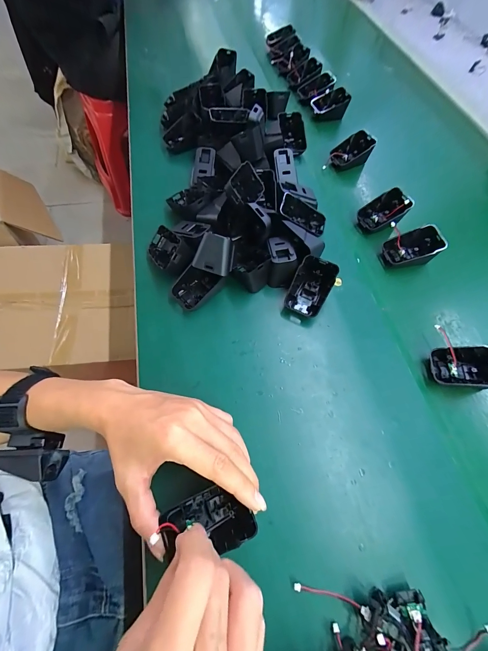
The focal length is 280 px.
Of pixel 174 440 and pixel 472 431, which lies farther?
pixel 472 431

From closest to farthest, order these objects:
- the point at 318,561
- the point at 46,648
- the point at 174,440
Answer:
the point at 174,440, the point at 318,561, the point at 46,648

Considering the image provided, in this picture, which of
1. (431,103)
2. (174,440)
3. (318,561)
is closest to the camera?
(174,440)

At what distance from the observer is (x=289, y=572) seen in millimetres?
227

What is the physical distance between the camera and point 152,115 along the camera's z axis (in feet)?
1.74

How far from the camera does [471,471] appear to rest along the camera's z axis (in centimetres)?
27.3

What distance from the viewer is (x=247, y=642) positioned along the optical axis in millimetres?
145

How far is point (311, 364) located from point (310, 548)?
0.543ft

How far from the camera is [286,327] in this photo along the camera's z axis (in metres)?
0.33

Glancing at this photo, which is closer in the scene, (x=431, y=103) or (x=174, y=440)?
(x=174, y=440)

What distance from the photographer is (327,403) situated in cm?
29.3

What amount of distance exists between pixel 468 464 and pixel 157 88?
91.4 cm

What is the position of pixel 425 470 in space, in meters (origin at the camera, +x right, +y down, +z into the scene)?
(0.175, 0.139, 0.267)

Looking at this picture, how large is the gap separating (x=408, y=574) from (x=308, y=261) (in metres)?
0.30

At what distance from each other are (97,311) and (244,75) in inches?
23.88

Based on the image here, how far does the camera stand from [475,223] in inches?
26.08

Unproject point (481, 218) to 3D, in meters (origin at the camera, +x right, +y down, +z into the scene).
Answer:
(0.558, -0.252, 0.652)

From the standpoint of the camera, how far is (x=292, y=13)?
118.1cm

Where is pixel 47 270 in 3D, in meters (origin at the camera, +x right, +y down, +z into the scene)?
(-0.530, -0.147, 0.748)

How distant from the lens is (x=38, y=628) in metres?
0.26

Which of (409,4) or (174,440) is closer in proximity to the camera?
(174,440)

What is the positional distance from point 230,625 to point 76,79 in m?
1.46

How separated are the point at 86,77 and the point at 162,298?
42.95 inches
